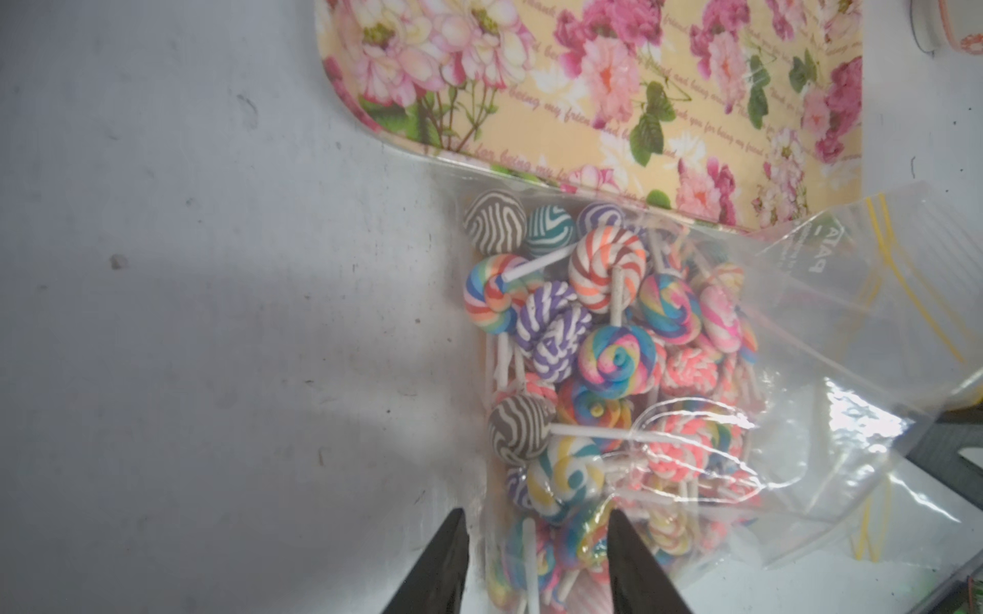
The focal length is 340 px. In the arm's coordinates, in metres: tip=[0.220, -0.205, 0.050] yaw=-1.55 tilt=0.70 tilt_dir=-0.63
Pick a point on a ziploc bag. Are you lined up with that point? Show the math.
Ziploc bag: pixel (714, 374)
Going straight down, the gripper lands at: (464, 470)
Gap right in the image: about 0.087 m
Gap up in the image: about 0.032 m
Image right, in the arm's axes = (cos(yaw), sin(yaw)) = (cos(-1.55), sin(-1.55)) = (0.021, -1.000)
Image up, in the arm's axes = (-sin(yaw), cos(yaw)) = (1.000, 0.021)
Move = gap right * image right + gap up * image up = 0.087 * (0.021, -1.000) + 0.032 * (1.000, 0.021) = (0.034, -0.086) m
Goal = tip + move = (0.220, -0.205) + (0.034, -0.086) = (0.254, -0.291) m
Length of the move = sqrt(0.034^2 + (-0.086)^2) = 0.092 m
Lined up (within 0.02 m)? 0.092 >= 0.02, so no
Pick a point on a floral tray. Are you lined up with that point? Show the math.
Floral tray: pixel (684, 105)
Going straight down, the gripper lands at: (464, 470)
Gap right in the image: about 0.107 m
Gap up in the image: about 0.153 m
Image right, in the arm's axes = (cos(yaw), sin(yaw)) = (cos(-1.55), sin(-1.55)) = (0.021, -1.000)
Image up, in the arm's axes = (-sin(yaw), cos(yaw)) = (1.000, 0.021)
Move = gap right * image right + gap up * image up = 0.107 * (0.021, -1.000) + 0.153 * (1.000, 0.021) = (0.155, -0.104) m
Goal = tip + move = (0.220, -0.205) + (0.155, -0.104) = (0.375, -0.309) m
Length of the move = sqrt(0.155^2 + (-0.104)^2) = 0.187 m
Lined up (within 0.02 m)? 0.187 >= 0.02, so no
